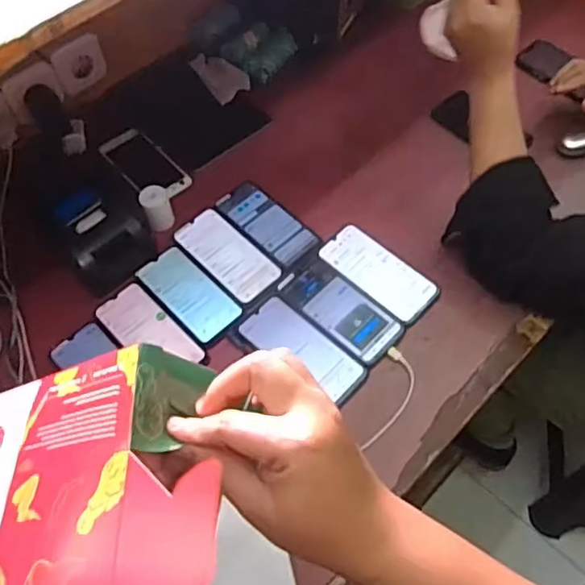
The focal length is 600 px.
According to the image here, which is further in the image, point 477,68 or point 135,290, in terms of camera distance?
point 135,290

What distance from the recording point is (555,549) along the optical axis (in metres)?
1.364

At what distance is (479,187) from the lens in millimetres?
805

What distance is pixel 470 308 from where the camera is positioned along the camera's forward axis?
80.8 cm

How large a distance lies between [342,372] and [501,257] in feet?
0.863

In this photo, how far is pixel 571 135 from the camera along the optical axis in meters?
0.934

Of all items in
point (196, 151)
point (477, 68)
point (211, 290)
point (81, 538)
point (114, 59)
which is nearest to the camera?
point (81, 538)

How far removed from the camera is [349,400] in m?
0.732

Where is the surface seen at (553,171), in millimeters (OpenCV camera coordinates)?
(389, -180, 897)

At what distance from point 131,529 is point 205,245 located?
0.598m

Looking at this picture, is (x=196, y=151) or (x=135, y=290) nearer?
(x=135, y=290)

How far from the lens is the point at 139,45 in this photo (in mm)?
955

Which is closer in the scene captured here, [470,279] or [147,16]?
[470,279]

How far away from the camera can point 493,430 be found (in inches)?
48.83

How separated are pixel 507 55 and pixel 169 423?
23.70 inches

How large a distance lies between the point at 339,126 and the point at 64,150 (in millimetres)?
432

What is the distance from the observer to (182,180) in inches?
36.09

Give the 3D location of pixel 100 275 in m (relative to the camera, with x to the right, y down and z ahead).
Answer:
(-0.258, -0.023, 0.809)

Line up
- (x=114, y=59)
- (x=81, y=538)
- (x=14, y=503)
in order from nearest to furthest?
(x=81, y=538)
(x=14, y=503)
(x=114, y=59)

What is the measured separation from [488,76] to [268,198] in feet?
1.126

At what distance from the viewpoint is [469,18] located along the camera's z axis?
2.230 feet

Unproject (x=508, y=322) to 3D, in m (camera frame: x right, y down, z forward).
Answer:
(0.281, 0.039, 0.785)

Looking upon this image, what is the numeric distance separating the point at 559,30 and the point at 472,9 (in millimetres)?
515
